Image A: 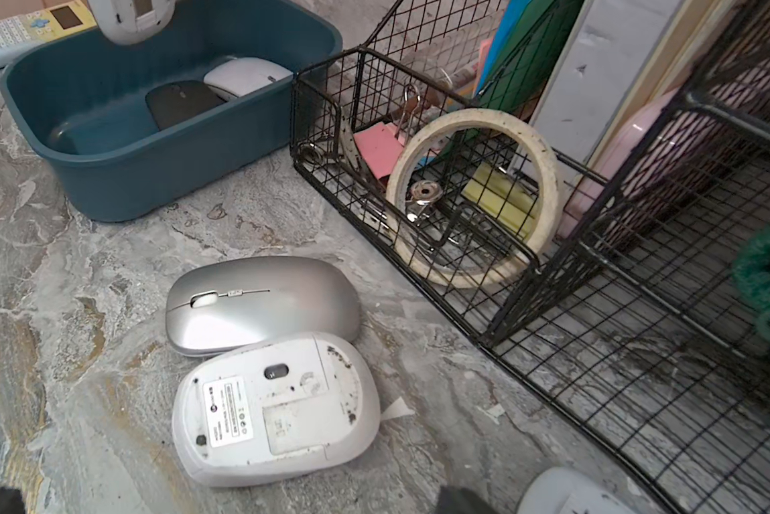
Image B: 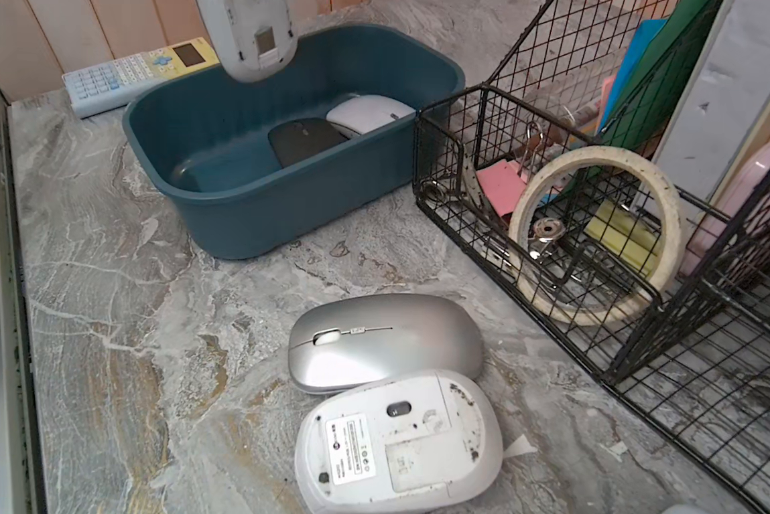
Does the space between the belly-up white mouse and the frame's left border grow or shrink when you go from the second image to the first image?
Shrink
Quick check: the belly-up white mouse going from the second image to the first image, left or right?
Left
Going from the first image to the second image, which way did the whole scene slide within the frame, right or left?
Right
